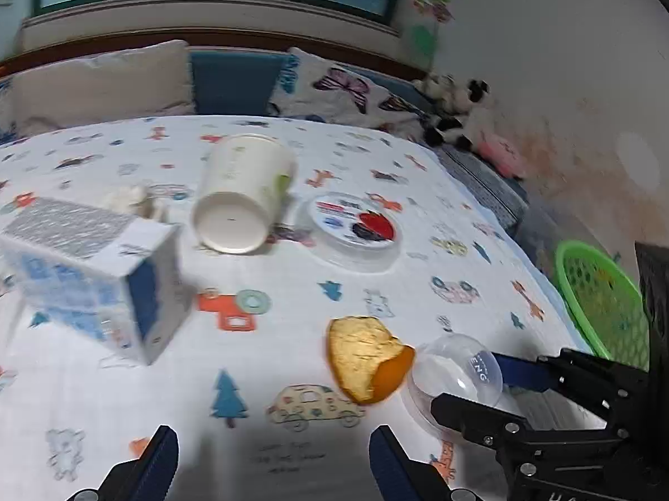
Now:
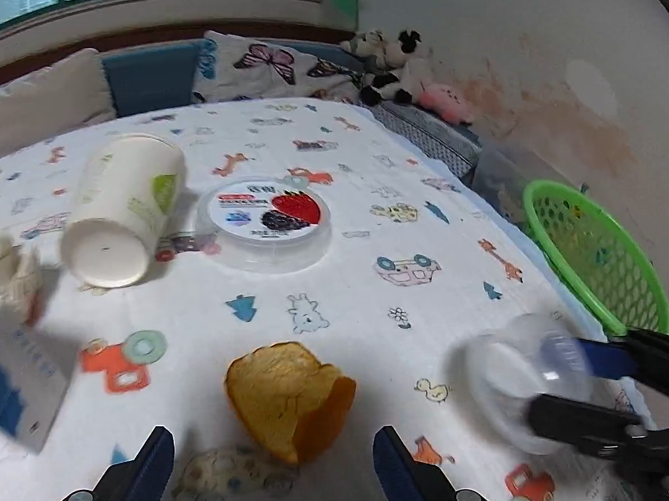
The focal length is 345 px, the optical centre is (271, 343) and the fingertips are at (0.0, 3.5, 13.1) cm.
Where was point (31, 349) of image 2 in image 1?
[178, 275]
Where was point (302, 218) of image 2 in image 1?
[381, 233]
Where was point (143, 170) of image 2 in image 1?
[270, 166]
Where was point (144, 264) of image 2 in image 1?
[261, 239]
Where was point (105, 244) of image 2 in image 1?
[233, 216]
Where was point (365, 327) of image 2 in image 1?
[419, 325]
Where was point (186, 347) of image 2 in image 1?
[287, 309]
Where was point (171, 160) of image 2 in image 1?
[289, 165]
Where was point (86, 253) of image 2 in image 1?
[213, 219]
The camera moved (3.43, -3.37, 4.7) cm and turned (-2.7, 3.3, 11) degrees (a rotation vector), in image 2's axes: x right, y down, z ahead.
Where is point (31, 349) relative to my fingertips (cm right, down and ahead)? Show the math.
Same point in image 1: (178, 275)
Lens distortion: too large to triangulate
Depth by eye ~ 11.4 cm
Right of the camera ~ -9.6 cm
Down from the camera ~ 0.2 cm
Offset = (right, down, depth) - fingertips = (-9.6, 0.2, 11.4) - (0.0, 3.5, 13.1) = (-9.6, -3.3, -1.7) cm
Between the fingers? no
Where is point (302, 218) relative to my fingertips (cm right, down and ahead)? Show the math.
Same point in image 1: (381, 233)
Lens distortion: too large to triangulate
Depth by eye ~ 20.8 cm
Right of the camera ~ 2.0 cm
Down from the camera ~ -7.9 cm
Offset = (right, down, depth) - fingertips = (2.0, -7.9, 20.8) - (0.0, 3.5, 13.1) = (2.0, -11.4, 7.7) cm
Between the fingers? no
